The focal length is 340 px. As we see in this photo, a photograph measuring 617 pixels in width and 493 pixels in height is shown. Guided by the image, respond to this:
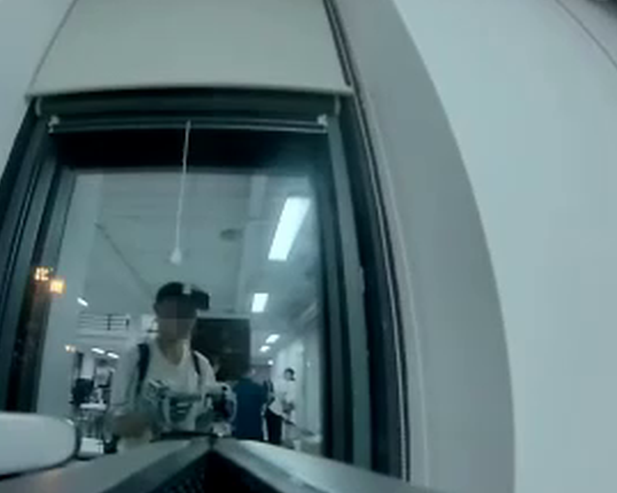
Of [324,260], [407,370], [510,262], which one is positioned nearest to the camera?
[510,262]

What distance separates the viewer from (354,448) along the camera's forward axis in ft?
1.67

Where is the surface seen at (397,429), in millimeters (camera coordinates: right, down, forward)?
(147, 276, 502)

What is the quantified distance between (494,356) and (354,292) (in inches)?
11.18

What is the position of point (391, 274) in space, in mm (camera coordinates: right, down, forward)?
(141, 46, 599)

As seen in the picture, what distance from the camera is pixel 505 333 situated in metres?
0.35

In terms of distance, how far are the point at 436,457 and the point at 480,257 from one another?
267 millimetres

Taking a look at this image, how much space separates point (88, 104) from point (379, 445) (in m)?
0.86

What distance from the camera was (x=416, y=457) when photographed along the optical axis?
47.5cm

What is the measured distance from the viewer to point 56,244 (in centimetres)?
63.6

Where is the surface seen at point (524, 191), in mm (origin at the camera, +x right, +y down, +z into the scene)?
(282, -71, 438)

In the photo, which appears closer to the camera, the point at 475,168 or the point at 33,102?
the point at 475,168

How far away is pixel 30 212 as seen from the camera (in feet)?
1.83

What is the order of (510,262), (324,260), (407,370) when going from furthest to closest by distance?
(324,260) → (407,370) → (510,262)

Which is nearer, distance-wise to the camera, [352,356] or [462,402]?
[462,402]

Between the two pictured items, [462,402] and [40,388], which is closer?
[462,402]

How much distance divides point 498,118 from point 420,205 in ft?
0.57

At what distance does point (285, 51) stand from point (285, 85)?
0.408ft

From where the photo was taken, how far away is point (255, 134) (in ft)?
2.41

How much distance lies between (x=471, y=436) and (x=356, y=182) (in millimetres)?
477

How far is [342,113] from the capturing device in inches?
29.92

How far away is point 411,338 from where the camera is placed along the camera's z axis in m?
0.54

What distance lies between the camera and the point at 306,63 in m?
0.75
